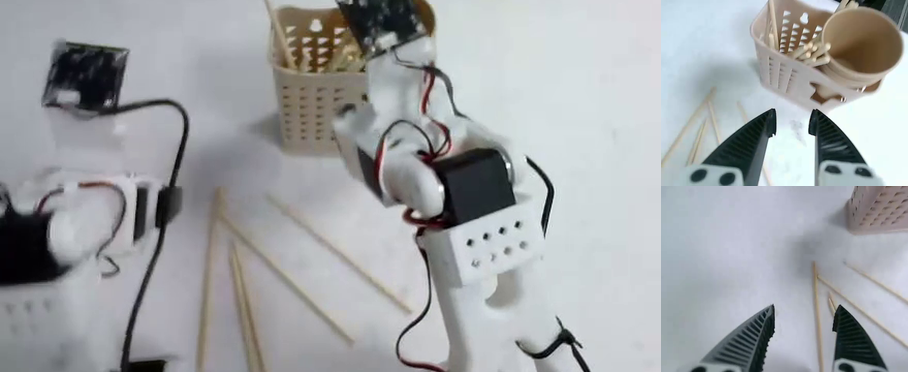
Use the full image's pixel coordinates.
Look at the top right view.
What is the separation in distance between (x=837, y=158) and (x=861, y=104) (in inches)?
10.94

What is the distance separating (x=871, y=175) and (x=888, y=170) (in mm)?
285

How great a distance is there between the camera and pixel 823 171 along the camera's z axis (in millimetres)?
76

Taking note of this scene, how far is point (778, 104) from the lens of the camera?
32.3 centimetres

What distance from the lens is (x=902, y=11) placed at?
1.389 meters

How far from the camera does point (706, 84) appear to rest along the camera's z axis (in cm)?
32.2

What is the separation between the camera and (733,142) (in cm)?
9.9

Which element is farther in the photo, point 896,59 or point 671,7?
point 671,7

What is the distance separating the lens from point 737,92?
323mm

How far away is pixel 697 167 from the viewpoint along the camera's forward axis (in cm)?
7.5

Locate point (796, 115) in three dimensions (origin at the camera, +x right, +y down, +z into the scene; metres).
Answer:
(0.015, 0.041, 0.319)

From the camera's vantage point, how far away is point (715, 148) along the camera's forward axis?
288 millimetres

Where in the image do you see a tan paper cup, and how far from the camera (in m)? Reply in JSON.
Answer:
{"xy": [861, 43], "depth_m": 0.198}

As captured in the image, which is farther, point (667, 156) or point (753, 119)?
point (667, 156)

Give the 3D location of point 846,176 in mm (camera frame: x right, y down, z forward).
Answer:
(25, 35, 74)

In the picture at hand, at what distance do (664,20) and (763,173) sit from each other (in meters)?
0.364

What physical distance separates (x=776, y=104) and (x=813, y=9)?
173 mm

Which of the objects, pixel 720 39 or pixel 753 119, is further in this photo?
pixel 720 39
